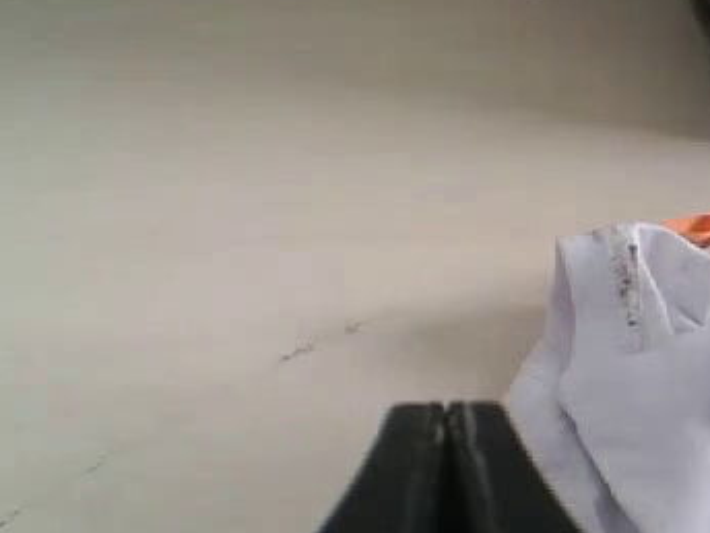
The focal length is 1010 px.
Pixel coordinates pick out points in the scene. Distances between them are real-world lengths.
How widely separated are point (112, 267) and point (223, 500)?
138mm

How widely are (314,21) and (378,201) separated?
199mm

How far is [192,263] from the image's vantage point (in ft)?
1.438

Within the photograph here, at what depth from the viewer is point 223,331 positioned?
404 millimetres

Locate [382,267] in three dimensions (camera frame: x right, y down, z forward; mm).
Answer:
(12, 0, 431)

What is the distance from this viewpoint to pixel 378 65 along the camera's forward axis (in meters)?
0.579

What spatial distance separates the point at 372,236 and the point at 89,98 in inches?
7.83

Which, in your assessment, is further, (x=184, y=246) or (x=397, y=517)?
(x=184, y=246)

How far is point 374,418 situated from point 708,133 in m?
0.259

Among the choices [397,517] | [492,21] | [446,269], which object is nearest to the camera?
[397,517]

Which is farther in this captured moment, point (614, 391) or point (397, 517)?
point (614, 391)

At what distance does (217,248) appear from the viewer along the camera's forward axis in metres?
0.446

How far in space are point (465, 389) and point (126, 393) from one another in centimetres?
12.2

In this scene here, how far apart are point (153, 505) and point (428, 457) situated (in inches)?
10.09

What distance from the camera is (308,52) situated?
592mm

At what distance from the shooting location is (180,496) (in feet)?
1.121

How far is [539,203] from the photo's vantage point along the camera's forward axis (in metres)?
0.465

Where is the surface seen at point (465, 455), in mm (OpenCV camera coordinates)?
(11, 19, 101)

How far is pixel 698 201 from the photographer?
0.463m

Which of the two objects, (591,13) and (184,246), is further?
(591,13)

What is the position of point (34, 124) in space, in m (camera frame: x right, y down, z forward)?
(-0.163, -0.073, 0.534)

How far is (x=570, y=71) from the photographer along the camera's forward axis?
1.858 ft

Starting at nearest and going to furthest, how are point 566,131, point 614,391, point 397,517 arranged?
1. point 397,517
2. point 614,391
3. point 566,131
